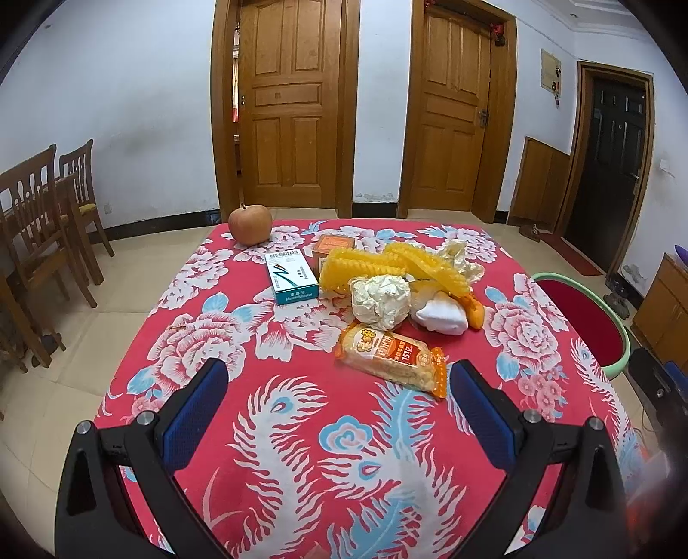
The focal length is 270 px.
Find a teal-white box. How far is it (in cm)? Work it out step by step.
Position in the image: (293, 277)
Edges: (271, 281), (312, 270)
Span in the image = sqrt((312 - 271)^2 + (281 - 270)^2) = 42 px
True span: about 5.0 cm
Distance = focal length * true span / span in the image = 270 * 5.0 / 42 = 32.1 cm
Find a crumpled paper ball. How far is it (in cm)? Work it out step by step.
Position in the image: (381, 301)
Edges: (351, 306), (410, 300)
Span in the image = sqrt((410 - 351)^2 + (306 - 300)^2) = 59 px
True span: about 5.1 cm
Distance = focal length * true span / span in the image = 270 * 5.1 / 59 = 23.3 cm
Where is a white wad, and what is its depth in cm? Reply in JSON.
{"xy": [439, 318], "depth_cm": 22.6}
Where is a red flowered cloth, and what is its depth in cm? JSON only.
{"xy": [301, 430], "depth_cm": 17.2}
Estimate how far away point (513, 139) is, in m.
1.66
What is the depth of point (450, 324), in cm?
23.2
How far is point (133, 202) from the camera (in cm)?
156.9
